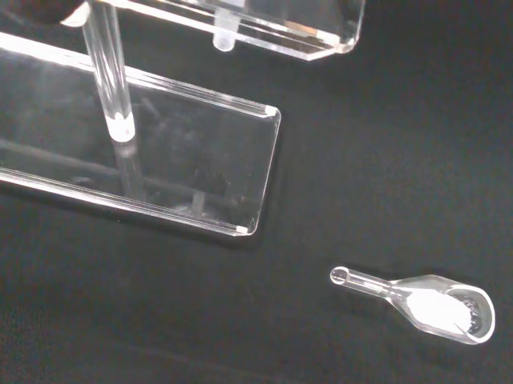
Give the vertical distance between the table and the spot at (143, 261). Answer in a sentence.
Relative to the table, the height of the spot at (143, 261) is 0.0 cm.
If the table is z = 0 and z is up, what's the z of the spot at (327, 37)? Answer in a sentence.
The spot at (327, 37) is 18.4 cm above the table.
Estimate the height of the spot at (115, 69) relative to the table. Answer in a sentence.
Measured up from the table, the spot at (115, 69) is at 8.1 cm.
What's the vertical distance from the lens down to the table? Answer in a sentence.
The lens's height over the table is 30.4 cm.
